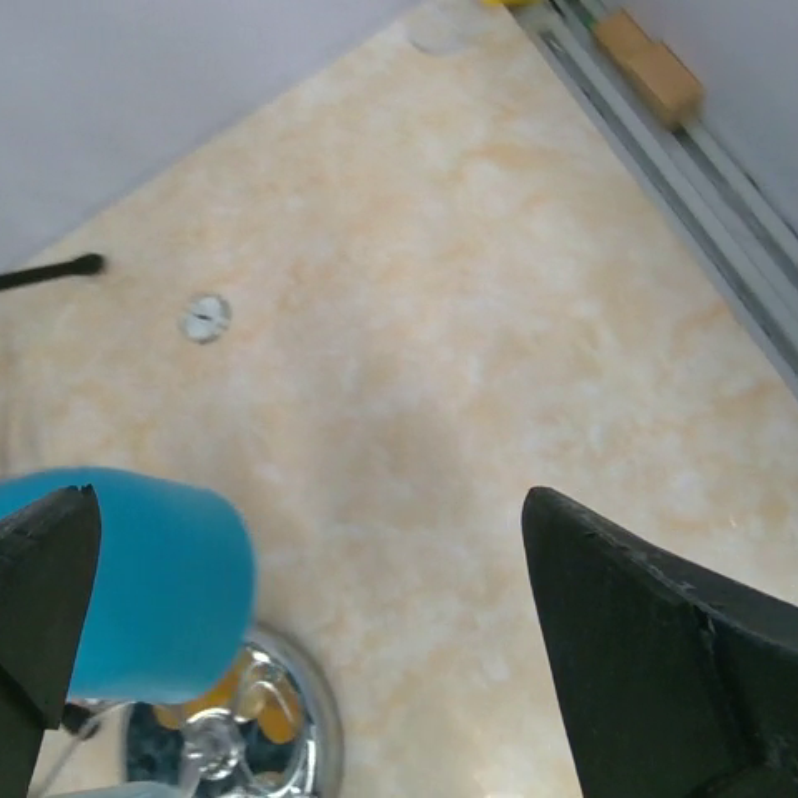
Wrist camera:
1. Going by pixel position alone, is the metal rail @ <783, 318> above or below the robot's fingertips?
above
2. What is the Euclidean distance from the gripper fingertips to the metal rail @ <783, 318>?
379mm
